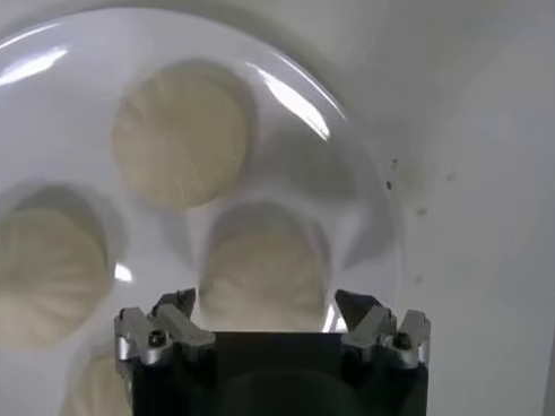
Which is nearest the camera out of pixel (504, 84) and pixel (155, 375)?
pixel (155, 375)
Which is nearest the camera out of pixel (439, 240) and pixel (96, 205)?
pixel (96, 205)
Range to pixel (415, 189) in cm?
27.4 cm
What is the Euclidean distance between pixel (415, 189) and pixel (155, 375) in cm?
21.4 cm
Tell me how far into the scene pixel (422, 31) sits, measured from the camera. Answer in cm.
26.8 cm
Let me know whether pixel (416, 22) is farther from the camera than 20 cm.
yes
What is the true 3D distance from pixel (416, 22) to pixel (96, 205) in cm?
24.8 cm
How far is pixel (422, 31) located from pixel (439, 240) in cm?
14.7 cm
